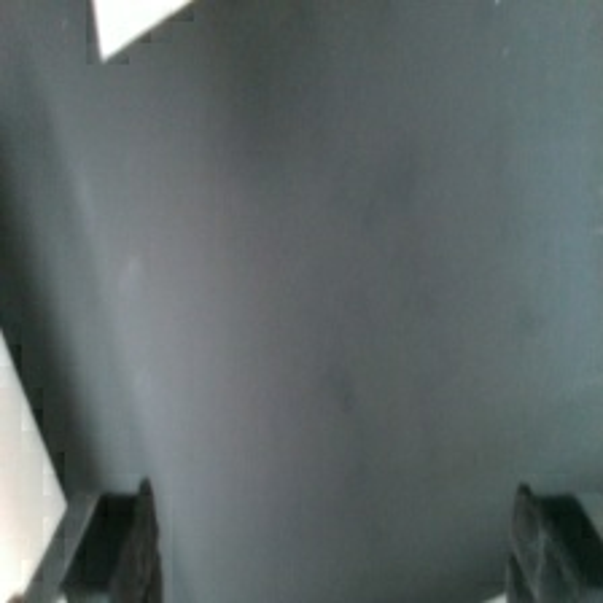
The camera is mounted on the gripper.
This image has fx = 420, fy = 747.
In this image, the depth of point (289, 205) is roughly 12.8 centimeters.
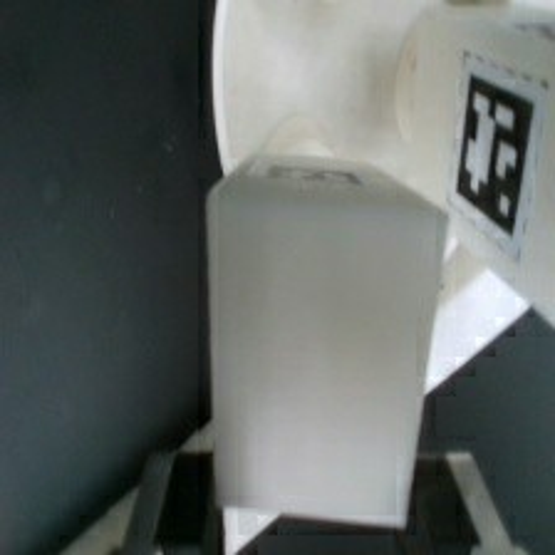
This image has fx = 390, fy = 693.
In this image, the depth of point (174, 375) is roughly 18.1 centimeters.
